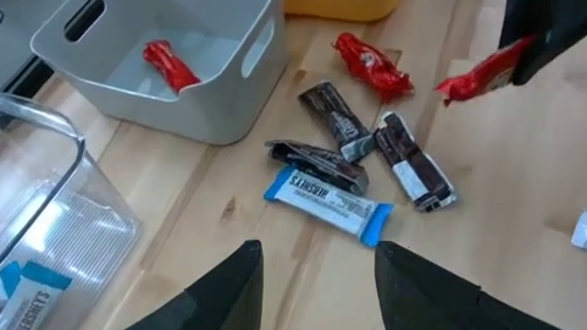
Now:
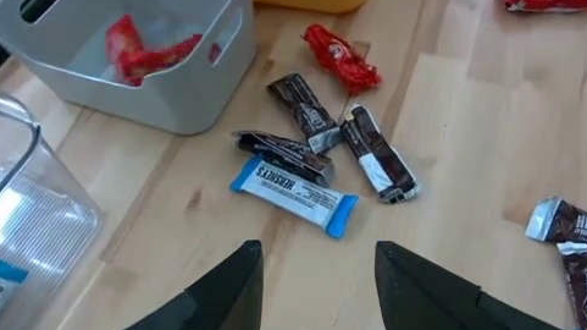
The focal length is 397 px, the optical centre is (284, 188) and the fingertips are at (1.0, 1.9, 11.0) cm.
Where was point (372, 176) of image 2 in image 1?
[407, 184]
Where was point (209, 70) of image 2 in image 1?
[241, 81]
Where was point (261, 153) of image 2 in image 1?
[294, 162]
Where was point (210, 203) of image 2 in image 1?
[245, 212]
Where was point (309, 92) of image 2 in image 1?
[341, 100]
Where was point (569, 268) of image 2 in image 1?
out of view
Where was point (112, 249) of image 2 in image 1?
[150, 258]
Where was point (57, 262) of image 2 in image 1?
[99, 270]
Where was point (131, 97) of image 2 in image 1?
[166, 109]
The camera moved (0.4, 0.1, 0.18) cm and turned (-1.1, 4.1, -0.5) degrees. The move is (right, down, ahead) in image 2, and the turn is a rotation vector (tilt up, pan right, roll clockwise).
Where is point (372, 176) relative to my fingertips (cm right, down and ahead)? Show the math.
Same point in image 1: (407, 184)
Lens distortion: small
Corrected for the turn = (407, 184) rotated by (1.1, -4.1, 0.5) degrees = (377, 177)
Shift in x = 377 − 372 = 5 px, too small to triangulate
Estimated depth ≈ 28.7 cm
Right of the camera = (x − centre x) × depth ÷ focal length = (372 − 284) × 28.7 ÷ 397 = 6.4 cm
Down from the camera = (y − centre y) × depth ÷ focal length = (176 − 188) × 28.7 ÷ 397 = -0.9 cm
From the fingertips = (right, down, depth) − fingertips = (6.4, -0.9, 28.7) − (1.0, 1.9, 11.0) = (5.4, -2.8, 17.7) cm
Between the fingers? no
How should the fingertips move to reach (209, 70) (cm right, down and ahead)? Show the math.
Same point in image 1: (241, 81)
Lens distortion: small
Corrected for the turn = (241, 81) rotated by (1.1, -4.1, 0.5) degrees = (213, 71)
Shift in x = 213 − 209 = 4 px, too small to triangulate
Estimated depth ≈ 29.9 cm
Right of the camera = (x − centre x) × depth ÷ focal length = (209 − 284) × 29.9 ÷ 397 = -5.6 cm
Down from the camera = (y − centre y) × depth ÷ focal length = (70 − 188) × 29.9 ÷ 397 = -8.9 cm
From the fingertips = (right, down, depth) − fingertips = (-5.6, -8.9, 29.9) − (1.0, 1.9, 11.0) = (-6.6, -10.8, 18.9) cm
Between the fingers? no
